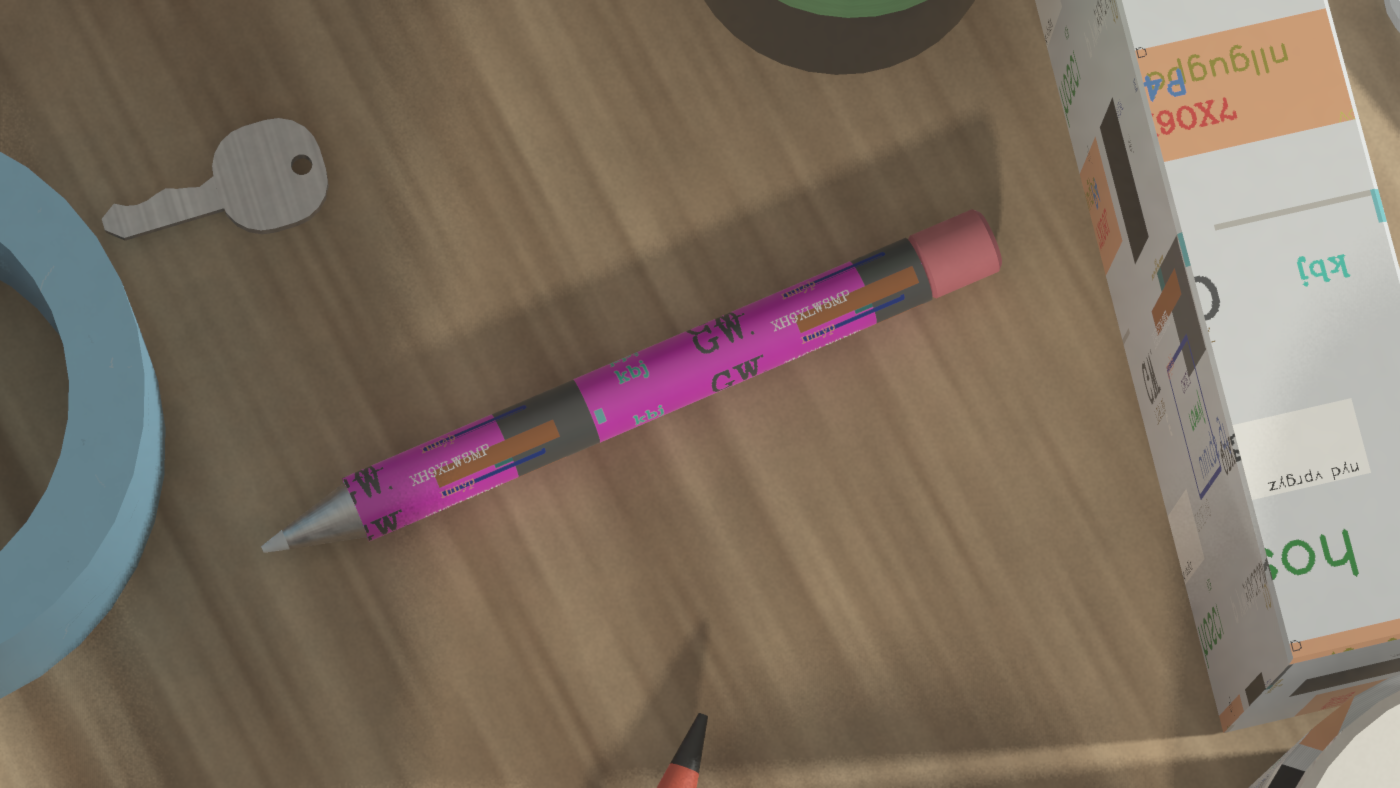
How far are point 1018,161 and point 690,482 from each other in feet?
0.286

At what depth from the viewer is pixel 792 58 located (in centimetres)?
95.3

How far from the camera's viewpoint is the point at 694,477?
943 mm

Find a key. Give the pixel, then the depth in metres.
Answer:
(240, 186), 0.948 metres

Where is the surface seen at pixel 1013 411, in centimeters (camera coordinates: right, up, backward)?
(5.8, -0.3, -94.7)

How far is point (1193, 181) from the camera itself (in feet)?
2.843

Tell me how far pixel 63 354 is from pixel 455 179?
8.0 centimetres

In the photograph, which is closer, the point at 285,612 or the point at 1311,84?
the point at 1311,84

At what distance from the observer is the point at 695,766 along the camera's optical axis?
92.1 cm

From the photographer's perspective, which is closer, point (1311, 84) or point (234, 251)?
point (1311, 84)

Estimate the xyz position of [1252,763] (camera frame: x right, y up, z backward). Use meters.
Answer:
(0.102, -0.068, -0.935)

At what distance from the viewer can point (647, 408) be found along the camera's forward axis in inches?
36.80

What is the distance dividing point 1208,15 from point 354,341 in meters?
0.177

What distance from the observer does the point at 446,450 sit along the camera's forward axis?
930mm

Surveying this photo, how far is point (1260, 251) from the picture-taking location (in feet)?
2.836

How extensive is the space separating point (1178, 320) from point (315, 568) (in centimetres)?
16.9

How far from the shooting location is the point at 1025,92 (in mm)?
960
